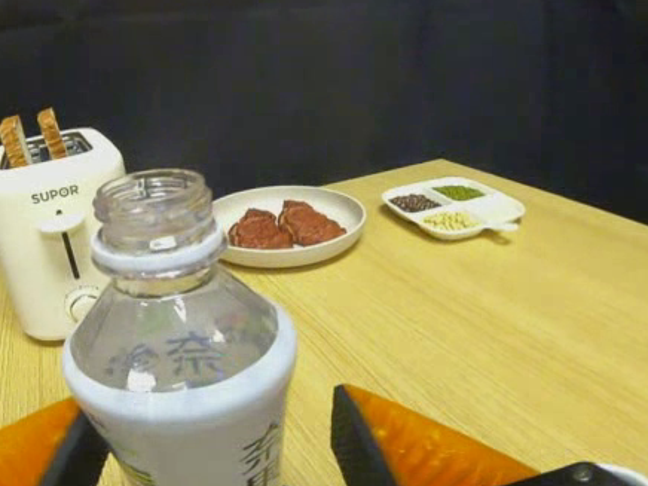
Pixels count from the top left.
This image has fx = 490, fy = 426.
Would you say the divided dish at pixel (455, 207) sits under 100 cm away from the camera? yes
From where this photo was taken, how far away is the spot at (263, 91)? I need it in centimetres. 66.4 cm
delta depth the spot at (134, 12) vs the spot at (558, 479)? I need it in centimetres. 43.6 cm
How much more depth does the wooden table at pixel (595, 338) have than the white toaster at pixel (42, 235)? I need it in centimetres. 6.7 cm
